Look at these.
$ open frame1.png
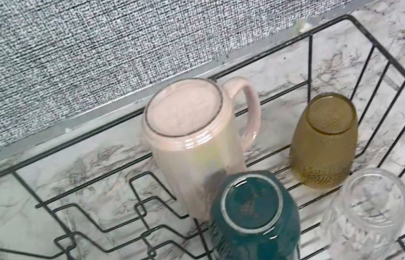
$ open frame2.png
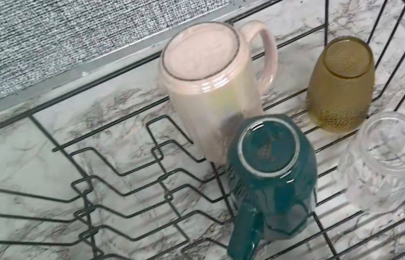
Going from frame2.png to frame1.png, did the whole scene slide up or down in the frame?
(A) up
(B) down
B
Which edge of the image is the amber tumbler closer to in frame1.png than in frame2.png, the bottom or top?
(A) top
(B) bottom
B
